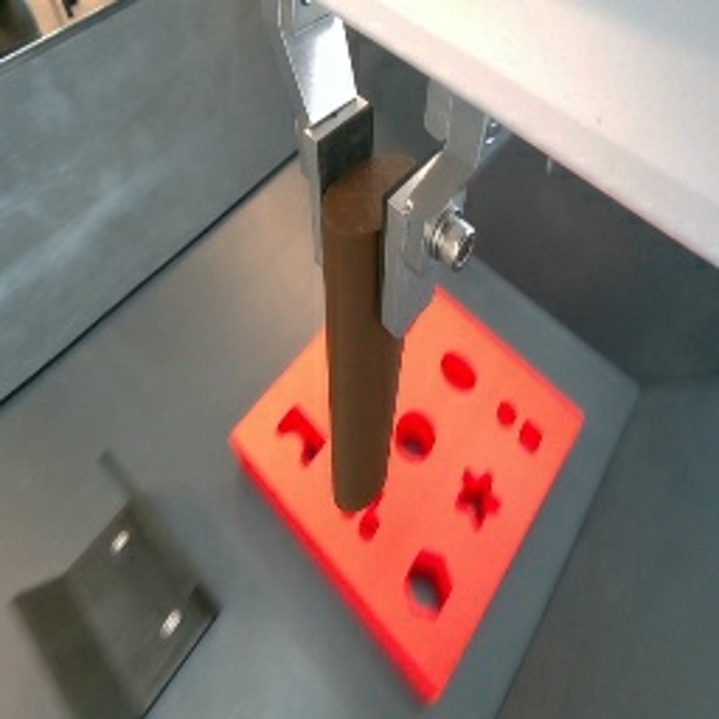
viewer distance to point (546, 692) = 33 centimeters
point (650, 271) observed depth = 42 centimeters
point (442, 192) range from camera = 11 centimeters
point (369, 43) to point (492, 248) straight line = 23 centimeters
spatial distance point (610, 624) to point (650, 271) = 25 centimeters
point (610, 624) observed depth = 33 centimeters
